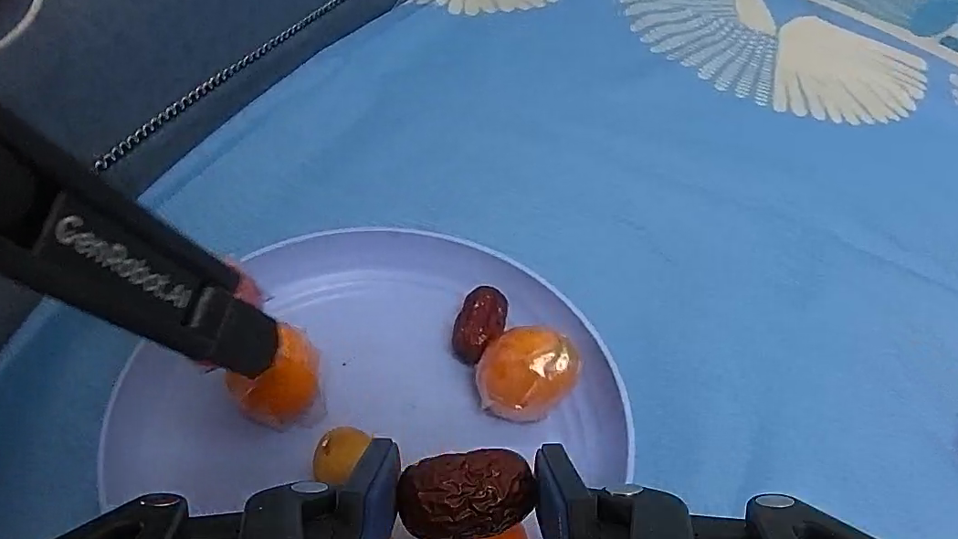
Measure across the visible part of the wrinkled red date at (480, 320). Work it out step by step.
Actual span ≈ 3.3 cm
Edges: (463, 361), (495, 288)
Span in pixels = √((495 - 463)² + (361 - 288)²) = 80 px
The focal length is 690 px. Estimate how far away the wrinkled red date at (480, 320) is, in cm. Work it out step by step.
Distance = focal length × actual span / span in pixels = 690 × 3.3 / 80 = 28.5 cm
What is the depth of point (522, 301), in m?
0.280
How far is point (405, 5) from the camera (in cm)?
49.0
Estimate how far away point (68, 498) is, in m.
0.231
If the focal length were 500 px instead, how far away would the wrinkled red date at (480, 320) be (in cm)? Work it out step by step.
Distance = focal length × actual span / span in pixels = 500 × 3.3 / 80 = 20.6 cm
